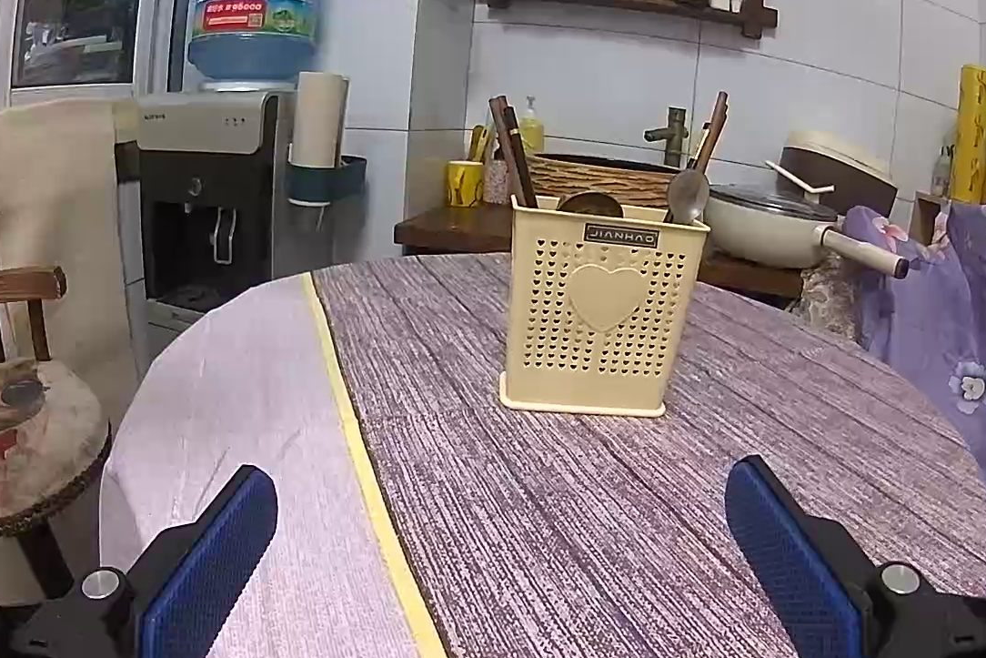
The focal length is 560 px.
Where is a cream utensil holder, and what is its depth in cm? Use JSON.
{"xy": [601, 309], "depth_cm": 39.4}
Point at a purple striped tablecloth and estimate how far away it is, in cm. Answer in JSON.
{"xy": [588, 559], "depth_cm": 27.1}
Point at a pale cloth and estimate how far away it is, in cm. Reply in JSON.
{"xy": [297, 567], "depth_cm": 24.3}
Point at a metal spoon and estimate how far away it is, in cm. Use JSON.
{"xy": [688, 194], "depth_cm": 40.0}
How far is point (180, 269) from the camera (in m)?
0.972
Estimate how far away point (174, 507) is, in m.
0.264
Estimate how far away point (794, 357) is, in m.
0.563
